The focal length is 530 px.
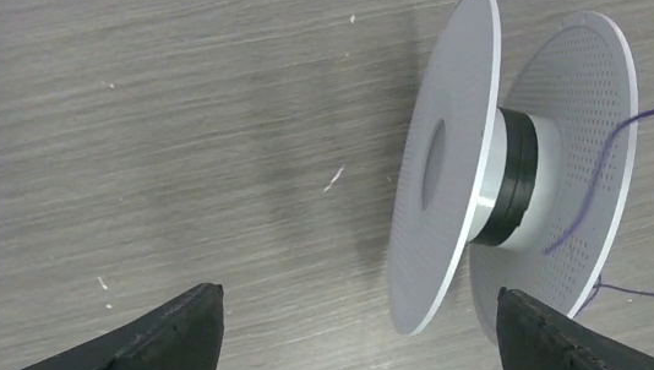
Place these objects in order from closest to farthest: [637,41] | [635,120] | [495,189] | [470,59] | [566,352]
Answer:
[566,352], [635,120], [470,59], [495,189], [637,41]

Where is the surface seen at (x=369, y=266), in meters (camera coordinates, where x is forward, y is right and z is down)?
(0.405, 0.033, 0.063)

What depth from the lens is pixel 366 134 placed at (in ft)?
1.35

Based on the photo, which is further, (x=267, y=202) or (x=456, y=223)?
(x=267, y=202)

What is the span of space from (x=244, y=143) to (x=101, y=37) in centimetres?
12.9

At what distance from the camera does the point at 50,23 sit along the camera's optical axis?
409mm

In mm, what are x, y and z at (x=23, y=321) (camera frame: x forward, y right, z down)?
(393, -220, 100)

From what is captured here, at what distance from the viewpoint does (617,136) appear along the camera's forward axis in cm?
22.4

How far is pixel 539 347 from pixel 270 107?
330 millimetres

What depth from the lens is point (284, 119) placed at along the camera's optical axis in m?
0.41

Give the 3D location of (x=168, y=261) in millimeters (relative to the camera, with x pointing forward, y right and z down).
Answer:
(400, -117, 58)

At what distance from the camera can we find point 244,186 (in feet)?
1.33

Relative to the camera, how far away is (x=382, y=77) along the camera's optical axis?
0.41 m

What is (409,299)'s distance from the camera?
0.841 feet

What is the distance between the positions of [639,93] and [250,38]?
1.034 feet

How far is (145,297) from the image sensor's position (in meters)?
0.40

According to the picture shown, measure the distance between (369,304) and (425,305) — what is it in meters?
0.17

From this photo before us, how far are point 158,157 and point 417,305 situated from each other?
0.800ft

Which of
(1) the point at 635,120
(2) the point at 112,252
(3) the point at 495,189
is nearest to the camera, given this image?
(1) the point at 635,120

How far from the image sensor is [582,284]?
22.1 centimetres

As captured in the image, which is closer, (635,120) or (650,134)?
(635,120)

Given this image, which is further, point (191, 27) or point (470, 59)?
point (191, 27)

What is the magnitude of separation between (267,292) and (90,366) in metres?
0.32
